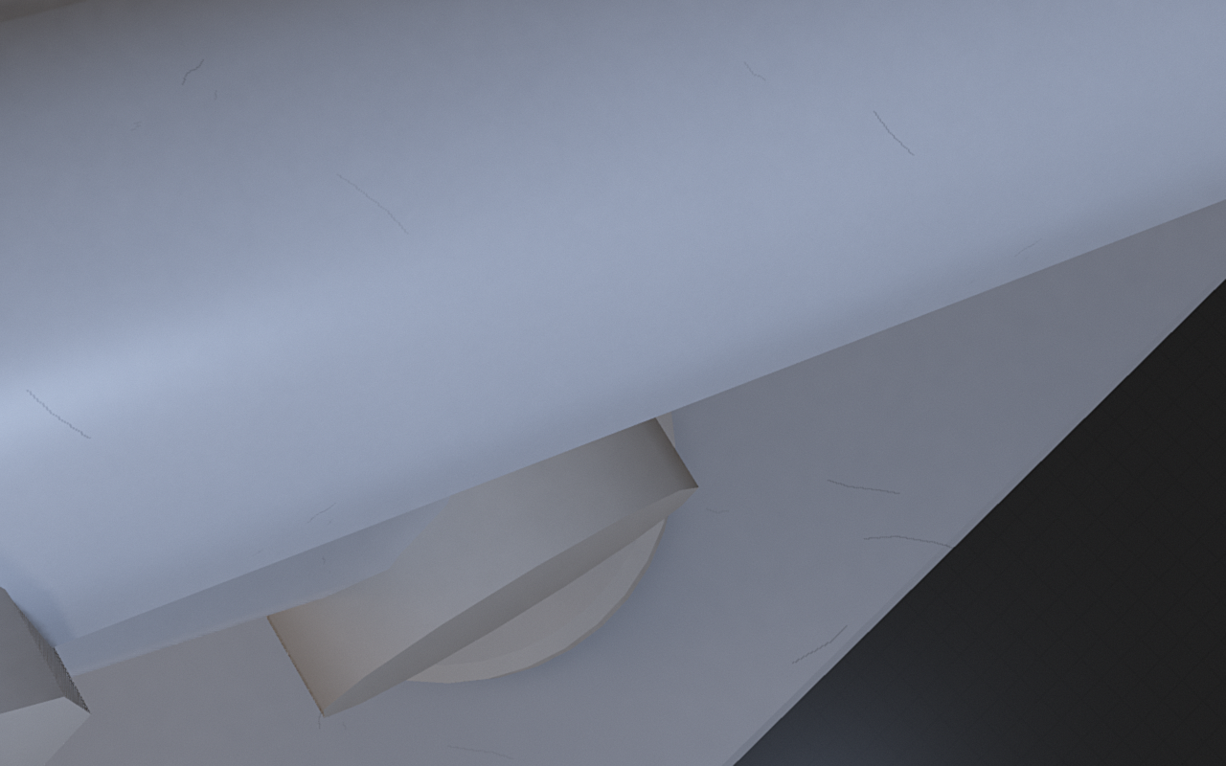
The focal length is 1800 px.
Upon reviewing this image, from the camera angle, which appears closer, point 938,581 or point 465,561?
point 465,561

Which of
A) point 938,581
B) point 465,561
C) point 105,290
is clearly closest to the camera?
point 105,290

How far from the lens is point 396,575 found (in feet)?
0.971

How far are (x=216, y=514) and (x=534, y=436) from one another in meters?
0.034

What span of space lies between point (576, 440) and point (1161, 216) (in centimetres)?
7.9

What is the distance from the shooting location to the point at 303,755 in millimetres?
437

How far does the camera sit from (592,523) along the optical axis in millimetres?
300

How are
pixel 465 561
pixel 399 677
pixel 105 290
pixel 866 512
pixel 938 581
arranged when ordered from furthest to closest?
pixel 938 581 → pixel 866 512 → pixel 399 677 → pixel 465 561 → pixel 105 290

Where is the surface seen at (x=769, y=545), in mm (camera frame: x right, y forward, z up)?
(38, 441, -40)

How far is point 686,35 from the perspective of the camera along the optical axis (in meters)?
0.172

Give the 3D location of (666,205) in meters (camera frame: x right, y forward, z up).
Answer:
(0.005, 0.172, 0.017)

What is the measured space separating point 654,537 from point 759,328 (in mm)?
229

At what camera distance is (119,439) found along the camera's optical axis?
6.05 inches

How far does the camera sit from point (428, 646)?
12.51 inches

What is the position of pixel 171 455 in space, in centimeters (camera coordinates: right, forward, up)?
(-3.8, 15.7, -0.6)

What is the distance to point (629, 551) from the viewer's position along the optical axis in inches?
16.01

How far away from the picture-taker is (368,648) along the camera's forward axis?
11.79 inches

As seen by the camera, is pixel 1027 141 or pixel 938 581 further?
pixel 938 581

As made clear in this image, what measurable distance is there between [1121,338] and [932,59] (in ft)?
0.920

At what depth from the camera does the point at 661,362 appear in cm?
18.1

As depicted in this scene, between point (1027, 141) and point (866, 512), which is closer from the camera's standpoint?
point (1027, 141)

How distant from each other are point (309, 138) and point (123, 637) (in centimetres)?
9.0

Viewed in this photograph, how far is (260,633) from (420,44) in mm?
300
